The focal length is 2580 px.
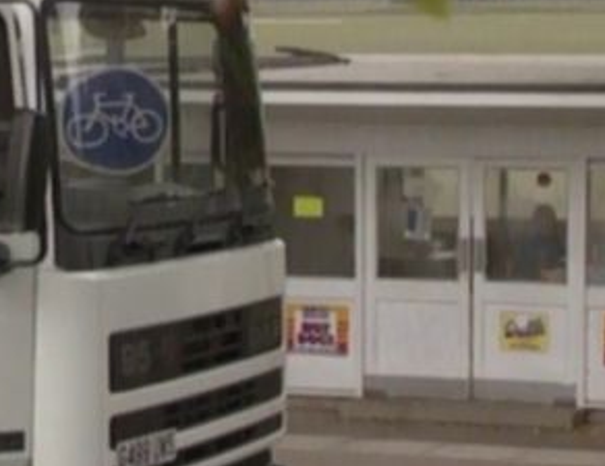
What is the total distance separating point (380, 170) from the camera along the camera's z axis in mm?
20250

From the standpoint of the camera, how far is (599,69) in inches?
784

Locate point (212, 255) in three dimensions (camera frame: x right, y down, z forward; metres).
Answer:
(-0.31, 0.08, 8.81)

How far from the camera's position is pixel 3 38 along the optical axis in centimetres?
802

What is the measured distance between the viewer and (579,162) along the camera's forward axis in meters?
19.4

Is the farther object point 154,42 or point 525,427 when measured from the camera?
point 525,427

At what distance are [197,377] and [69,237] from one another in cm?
88

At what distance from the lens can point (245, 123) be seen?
30.3 ft

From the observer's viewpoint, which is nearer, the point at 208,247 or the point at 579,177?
the point at 208,247

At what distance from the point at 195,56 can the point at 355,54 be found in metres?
12.4

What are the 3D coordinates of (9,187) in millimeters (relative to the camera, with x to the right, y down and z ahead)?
(-903, -140, 7956)

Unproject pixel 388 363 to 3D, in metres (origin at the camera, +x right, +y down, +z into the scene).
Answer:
(0.67, 1.02, 20.20)

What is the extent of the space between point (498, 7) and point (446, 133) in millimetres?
2503

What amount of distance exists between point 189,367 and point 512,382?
11346 mm

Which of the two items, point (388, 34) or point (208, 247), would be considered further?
point (388, 34)

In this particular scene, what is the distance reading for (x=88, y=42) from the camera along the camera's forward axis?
827 cm

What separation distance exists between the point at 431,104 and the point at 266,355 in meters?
10.1

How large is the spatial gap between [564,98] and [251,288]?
985 centimetres

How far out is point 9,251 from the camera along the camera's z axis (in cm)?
793

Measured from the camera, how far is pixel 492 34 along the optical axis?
21.6 metres

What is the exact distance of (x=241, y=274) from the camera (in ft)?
29.6
